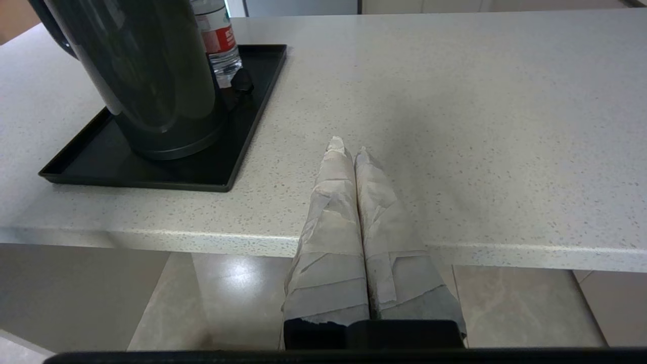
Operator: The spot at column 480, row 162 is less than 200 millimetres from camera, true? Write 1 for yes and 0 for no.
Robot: 0
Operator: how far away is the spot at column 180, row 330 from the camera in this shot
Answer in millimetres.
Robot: Around 1031 millimetres
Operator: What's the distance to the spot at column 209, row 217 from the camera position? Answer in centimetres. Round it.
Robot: Around 28 centimetres
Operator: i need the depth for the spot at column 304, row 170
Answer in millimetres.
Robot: Around 306 millimetres
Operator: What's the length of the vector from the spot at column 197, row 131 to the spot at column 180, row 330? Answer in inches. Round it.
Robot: Around 37 inches
